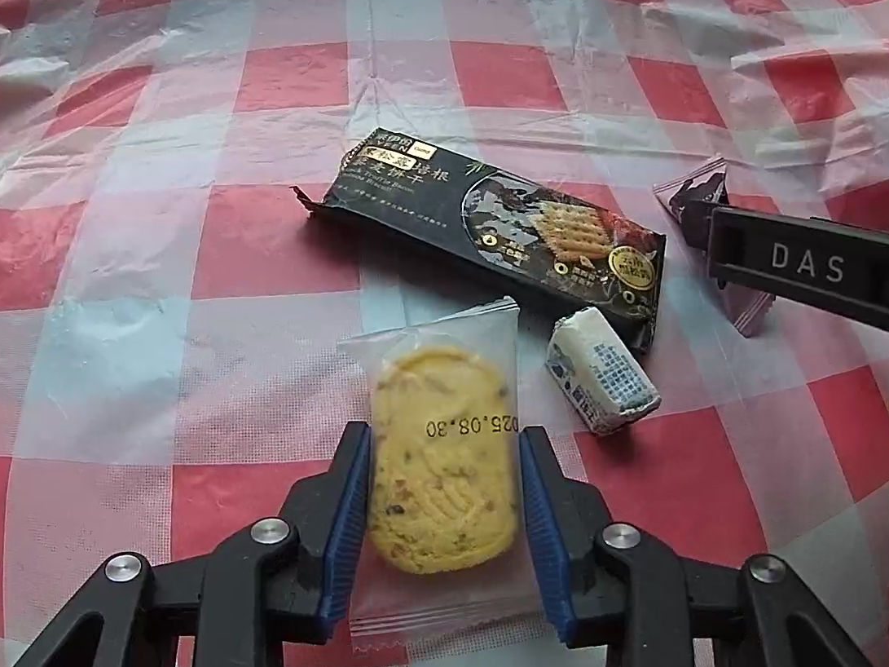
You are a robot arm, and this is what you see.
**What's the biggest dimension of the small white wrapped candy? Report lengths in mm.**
Approximately 35 mm

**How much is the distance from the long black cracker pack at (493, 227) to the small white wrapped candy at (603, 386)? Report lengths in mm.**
Approximately 65 mm

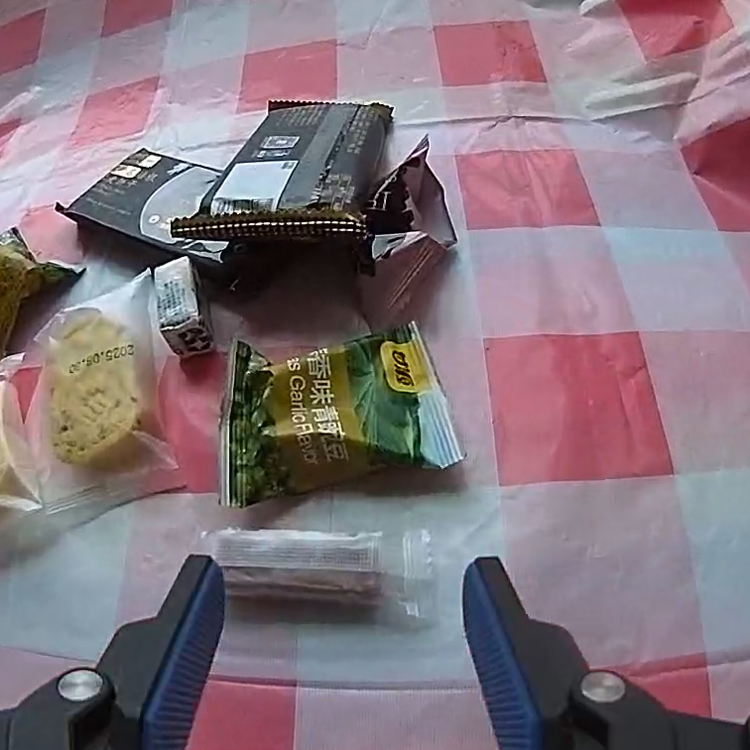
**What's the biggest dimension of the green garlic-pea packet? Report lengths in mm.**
Approximately 67 mm

